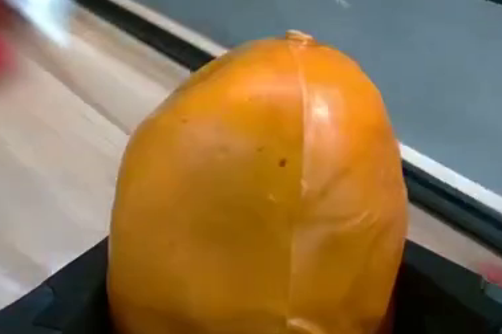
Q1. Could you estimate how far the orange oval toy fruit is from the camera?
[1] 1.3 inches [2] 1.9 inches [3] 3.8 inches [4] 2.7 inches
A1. 4

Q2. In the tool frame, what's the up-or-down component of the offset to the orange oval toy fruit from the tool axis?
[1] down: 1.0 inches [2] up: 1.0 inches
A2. 2

